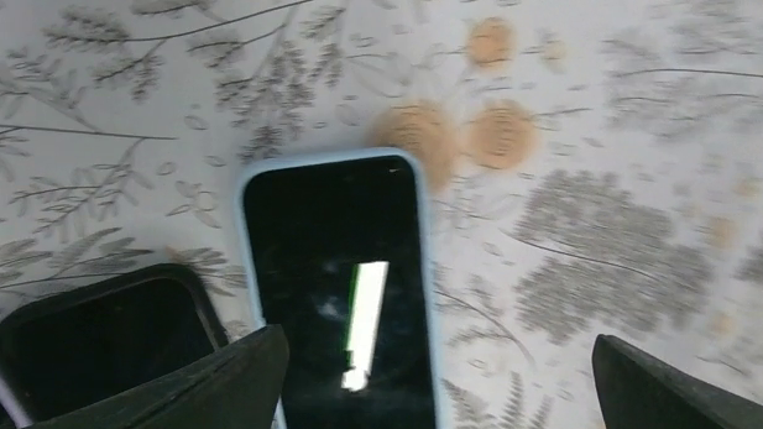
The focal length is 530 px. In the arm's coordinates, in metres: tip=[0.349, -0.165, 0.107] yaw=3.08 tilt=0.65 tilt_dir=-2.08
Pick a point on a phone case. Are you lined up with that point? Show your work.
Phone case: at (179, 273)
Where the gripper would land if lowered straight down: (374, 270)
Offset right in the image ≈ -0.075 m
Offset up in the image ≈ 0.003 m
Image right, in the arm's axes = (cos(yaw), sin(yaw)) = (cos(3.08), sin(3.08)) = (-0.998, 0.062)
Image up, in the arm's axes = (-sin(yaw), cos(yaw)) = (-0.062, -0.998)
Move = offset right × image right + offset up × image up = -0.075 × (-0.998, 0.062) + 0.003 × (-0.062, -0.998) = (0.075, -0.008) m
New position = tip + move = (0.349, -0.165) + (0.075, -0.008) = (0.424, -0.173) m
Length of the move = √(0.075² + (-0.008)²) = 0.075 m
Lined up (within 0.02 m)? 0.075 ≥ 0.02, so no
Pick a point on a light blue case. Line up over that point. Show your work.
Light blue case: at (260, 168)
Where the gripper would land if lowered straight down: (374, 270)
Offset right in the image ≈ -0.042 m
Offset up in the image ≈ 0.044 m
Image right, in the arm's axes = (cos(yaw), sin(yaw)) = (cos(3.08), sin(3.08)) = (-0.998, 0.062)
Image up, in the arm's axes = (-sin(yaw), cos(yaw)) = (-0.062, -0.998)
Move = offset right × image right + offset up × image up = -0.042 × (-0.998, 0.062) + 0.044 × (-0.062, -0.998) = (0.039, -0.047) m
New position = tip + move = (0.349, -0.165) + (0.039, -0.047) = (0.388, -0.212) m
Length of the move = √(0.039² + (-0.047)²) = 0.061 m
Already lined up (within 0.02 m)? 0.061 ≥ 0.02, so no
